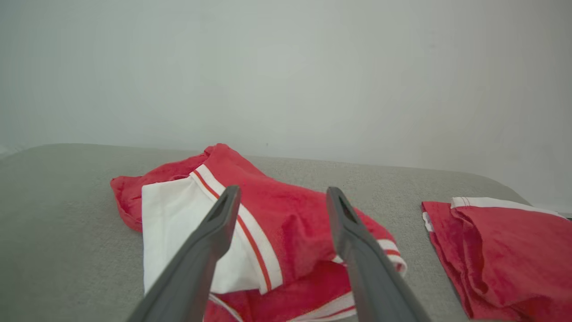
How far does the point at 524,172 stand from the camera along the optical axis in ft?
2.049

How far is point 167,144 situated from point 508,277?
0.834m

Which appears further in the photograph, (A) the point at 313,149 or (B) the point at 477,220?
(A) the point at 313,149

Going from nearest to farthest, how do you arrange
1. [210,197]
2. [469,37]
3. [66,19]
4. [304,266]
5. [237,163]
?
[304,266], [210,197], [237,163], [469,37], [66,19]

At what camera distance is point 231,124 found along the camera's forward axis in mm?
671

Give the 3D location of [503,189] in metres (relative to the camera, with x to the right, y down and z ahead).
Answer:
(0.377, 0.018, 0.364)

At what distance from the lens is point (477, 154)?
61.9 centimetres

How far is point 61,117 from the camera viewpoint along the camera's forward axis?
737 millimetres

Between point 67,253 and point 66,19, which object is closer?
point 67,253

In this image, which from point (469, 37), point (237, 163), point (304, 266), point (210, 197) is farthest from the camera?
point (469, 37)

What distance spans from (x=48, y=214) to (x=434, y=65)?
78.2 centimetres

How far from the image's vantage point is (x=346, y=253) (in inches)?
3.19

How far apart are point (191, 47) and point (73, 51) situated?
0.375 m

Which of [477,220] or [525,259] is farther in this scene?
[477,220]

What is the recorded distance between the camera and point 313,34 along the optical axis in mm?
520

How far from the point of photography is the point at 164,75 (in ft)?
2.020

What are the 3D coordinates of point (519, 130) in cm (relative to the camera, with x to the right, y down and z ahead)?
(63.4, -13.1, 56.5)

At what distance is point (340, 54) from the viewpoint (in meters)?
0.535

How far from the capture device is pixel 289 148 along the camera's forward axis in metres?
0.690

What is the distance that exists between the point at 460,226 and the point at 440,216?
3.4 cm

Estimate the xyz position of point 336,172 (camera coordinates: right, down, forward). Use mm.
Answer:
(89, -11, 382)

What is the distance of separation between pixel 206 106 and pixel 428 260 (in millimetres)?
645

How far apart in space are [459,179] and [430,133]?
280 mm
